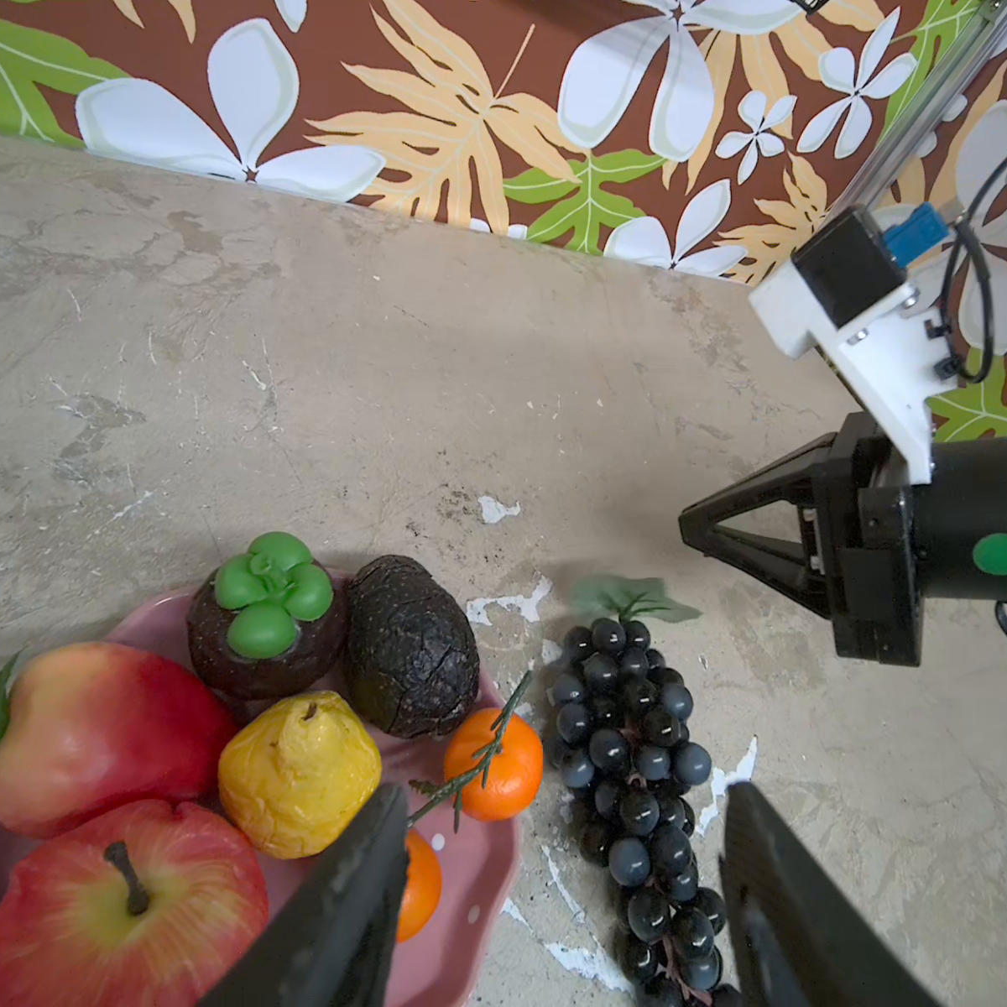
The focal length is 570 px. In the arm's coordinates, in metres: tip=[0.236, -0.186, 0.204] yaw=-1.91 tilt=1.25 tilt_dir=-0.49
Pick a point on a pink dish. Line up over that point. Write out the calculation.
Pink dish: pixel (438, 959)
Where the gripper would land: (368, 954)
Offset right in the image ~ 0.026 m
Offset up in the image ~ -0.001 m
Image right, in the arm's axes = (cos(yaw), sin(yaw)) = (cos(-1.91), sin(-1.91)) = (-0.333, -0.943)
Image up, in the arm's axes = (-sin(yaw), cos(yaw)) = (0.943, -0.333)
Move = offset right * image right + offset up * image up = 0.026 * (-0.333, -0.943) + (-0.001) * (0.943, -0.333) = (-0.010, -0.024) m
Target = tip + move = (0.236, -0.186) + (-0.010, -0.024) = (0.226, -0.210) m
Length of the move = sqrt((-0.010)**2 + (-0.024)**2) = 0.026 m
Lined up already (within 0.02 m)? 0.026 >= 0.02, so no
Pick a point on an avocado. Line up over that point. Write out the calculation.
Avocado: pixel (410, 638)
Where the gripper would land: (368, 954)
Offset right in the image ~ -0.016 m (as if seen from straight overhead; perspective puts the point's pixel right of the landing spot)
Offset up in the image ~ 0.093 m
Image right, in the arm's axes = (cos(yaw), sin(yaw)) = (cos(-1.91), sin(-1.91)) = (-0.333, -0.943)
Image up, in the arm's axes = (-sin(yaw), cos(yaw)) = (0.943, -0.333)
Move = offset right * image right + offset up * image up = -0.016 * (-0.333, -0.943) + 0.093 * (0.943, -0.333) = (0.093, -0.016) m
Target = tip + move = (0.236, -0.186) + (0.093, -0.016) = (0.329, -0.202) m
Length of the move = sqrt(0.093**2 + (-0.016)**2) = 0.094 m
Lined up already (within 0.02 m)? 0.094 >= 0.02, so no
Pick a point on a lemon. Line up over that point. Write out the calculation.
Lemon: pixel (298, 767)
Where the gripper would land: (368, 954)
Offset right in the image ~ -0.044 m
Offset up in the image ~ 0.042 m
Image right, in the arm's axes = (cos(yaw), sin(yaw)) = (cos(-1.91), sin(-1.91)) = (-0.333, -0.943)
Image up, in the arm's axes = (-sin(yaw), cos(yaw)) = (0.943, -0.333)
Move = offset right * image right + offset up * image up = -0.044 * (-0.333, -0.943) + 0.042 * (0.943, -0.333) = (0.054, 0.028) m
Target = tip + move = (0.236, -0.186) + (0.054, 0.028) = (0.290, -0.158) m
Length of the move = sqrt(0.054**2 + 0.028**2) = 0.061 m
Lined up already (within 0.02 m)? 0.061 >= 0.02, so no
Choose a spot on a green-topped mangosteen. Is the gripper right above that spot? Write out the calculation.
Green-topped mangosteen: pixel (264, 613)
Where the gripper would land: (368, 954)
Offset right in the image ~ -0.072 m
Offset up in the image ~ 0.089 m
Image right, in the arm's axes = (cos(yaw), sin(yaw)) = (cos(-1.91), sin(-1.91)) = (-0.333, -0.943)
Image up, in the arm's axes = (-sin(yaw), cos(yaw)) = (0.943, -0.333)
Move = offset right * image right + offset up * image up = -0.072 * (-0.333, -0.943) + 0.089 * (0.943, -0.333) = (0.108, 0.038) m
Target = tip + move = (0.236, -0.186) + (0.108, 0.038) = (0.344, -0.148) m
Length of the move = sqrt(0.108**2 + 0.038**2) = 0.114 m
Lined up (within 0.02 m)? 0.114 >= 0.02, so no
